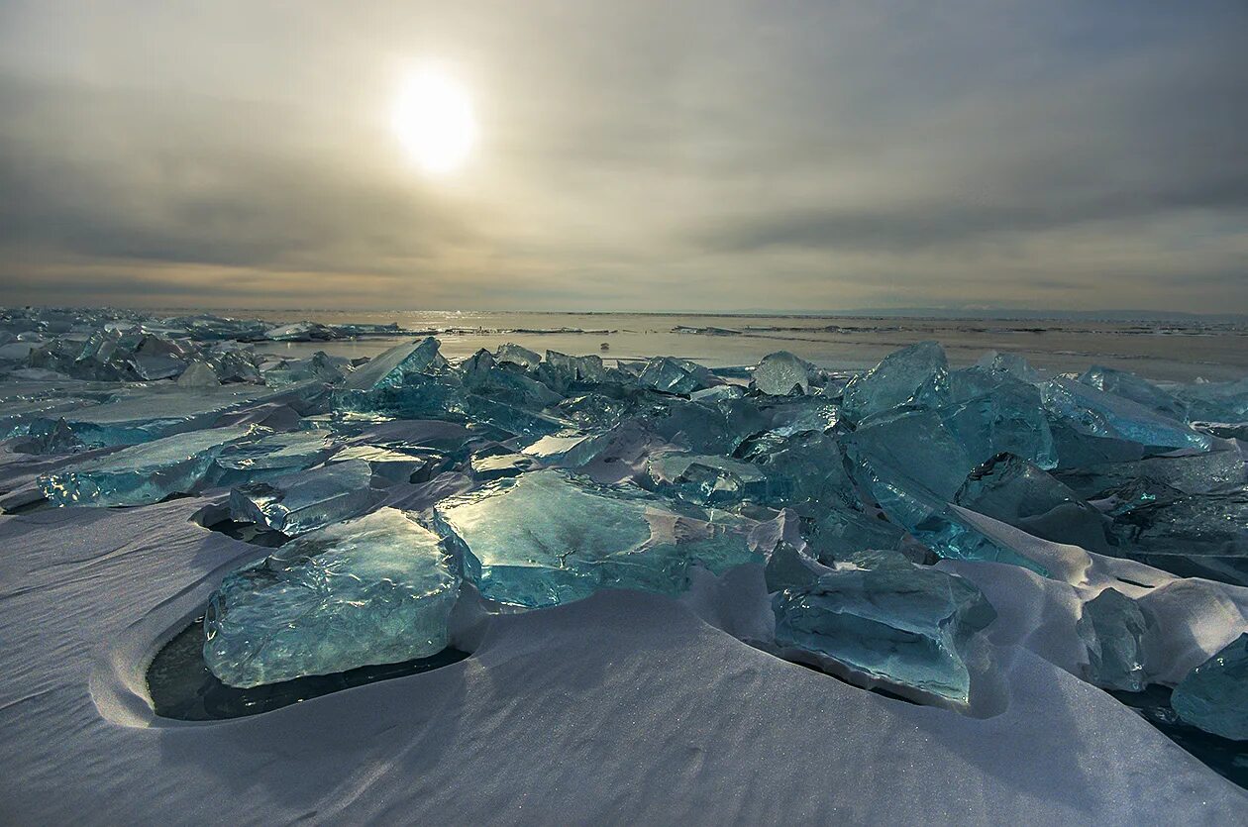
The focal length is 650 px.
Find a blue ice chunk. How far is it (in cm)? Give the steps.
Pixel: (580, 539)
Endpoints: (441, 529), (760, 559)
Apparent size = sqrt((760 - 441)**2 + (559 - 529)**2) = 320 px
Physical size ~ 90.0 cm
Distance from the camera = focal length * physical size / apparent size = 650 * 90.0 / 320 = 182.8 cm
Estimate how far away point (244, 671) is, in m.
1.397
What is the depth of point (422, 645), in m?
1.511
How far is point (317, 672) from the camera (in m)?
1.435
